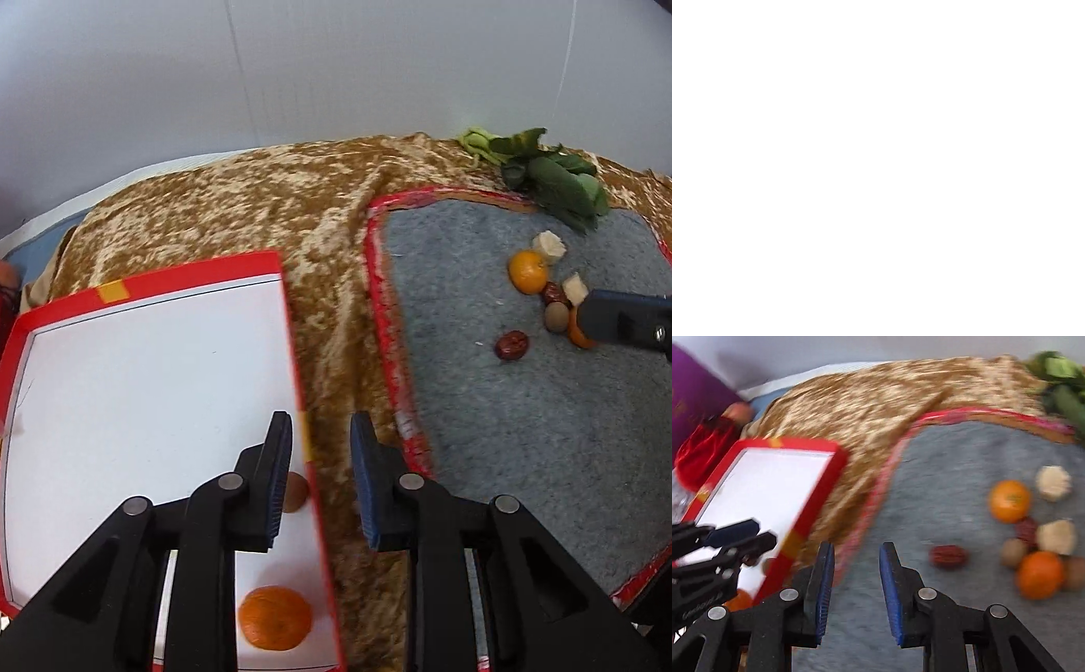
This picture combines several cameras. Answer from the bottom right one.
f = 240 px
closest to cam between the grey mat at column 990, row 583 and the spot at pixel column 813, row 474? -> grey mat at column 990, row 583
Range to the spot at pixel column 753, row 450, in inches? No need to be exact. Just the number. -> 16
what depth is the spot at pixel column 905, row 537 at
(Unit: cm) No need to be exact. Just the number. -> 22
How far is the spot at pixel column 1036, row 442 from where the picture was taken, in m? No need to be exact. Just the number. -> 0.19
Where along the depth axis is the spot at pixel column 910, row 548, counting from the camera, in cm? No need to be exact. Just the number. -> 21
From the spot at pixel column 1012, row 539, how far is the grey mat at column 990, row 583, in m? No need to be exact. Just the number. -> 0.04
